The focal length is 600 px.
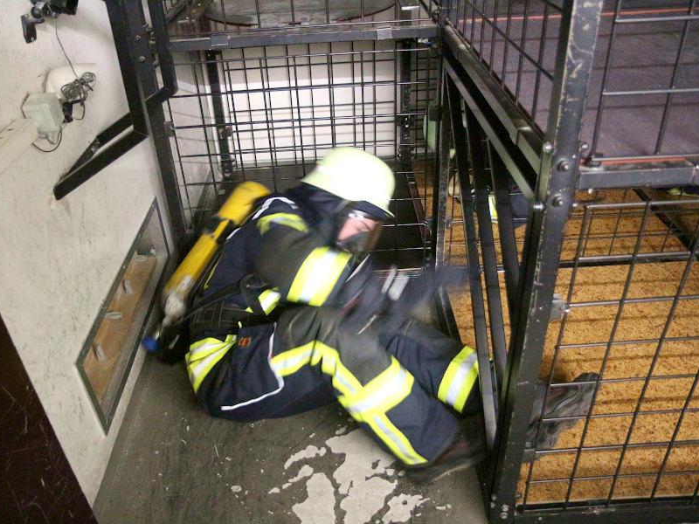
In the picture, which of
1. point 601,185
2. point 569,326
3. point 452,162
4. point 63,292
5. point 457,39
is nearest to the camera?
point 601,185

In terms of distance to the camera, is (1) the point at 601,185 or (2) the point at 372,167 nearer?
(1) the point at 601,185

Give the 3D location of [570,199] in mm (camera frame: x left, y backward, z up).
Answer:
(-404, -1111, 114)

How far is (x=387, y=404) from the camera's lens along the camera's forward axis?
1.76 m

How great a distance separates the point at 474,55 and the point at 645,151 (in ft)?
2.37

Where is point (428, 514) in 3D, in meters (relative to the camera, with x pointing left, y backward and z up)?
(-0.22, -1.71, -0.72)

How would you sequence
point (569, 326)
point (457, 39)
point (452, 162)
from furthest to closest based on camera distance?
point (452, 162), point (569, 326), point (457, 39)

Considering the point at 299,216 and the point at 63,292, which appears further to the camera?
the point at 299,216

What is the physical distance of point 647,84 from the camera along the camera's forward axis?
5.22 ft

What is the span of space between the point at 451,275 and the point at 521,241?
1.85ft

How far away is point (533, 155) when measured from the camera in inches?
45.6

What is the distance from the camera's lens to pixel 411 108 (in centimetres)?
341

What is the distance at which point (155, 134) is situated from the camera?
2383mm

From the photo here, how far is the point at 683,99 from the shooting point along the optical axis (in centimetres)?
149

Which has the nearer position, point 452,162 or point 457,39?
point 457,39

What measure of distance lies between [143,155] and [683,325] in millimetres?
2191

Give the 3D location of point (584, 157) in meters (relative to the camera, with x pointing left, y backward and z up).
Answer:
(-0.43, -1.11, 0.19)

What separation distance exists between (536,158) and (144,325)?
5.21 ft

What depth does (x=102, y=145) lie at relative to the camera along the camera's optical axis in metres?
1.81

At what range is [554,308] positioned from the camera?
1.26 metres

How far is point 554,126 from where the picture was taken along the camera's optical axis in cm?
105

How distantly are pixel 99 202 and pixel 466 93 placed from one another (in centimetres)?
116

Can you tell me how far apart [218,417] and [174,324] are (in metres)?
0.39
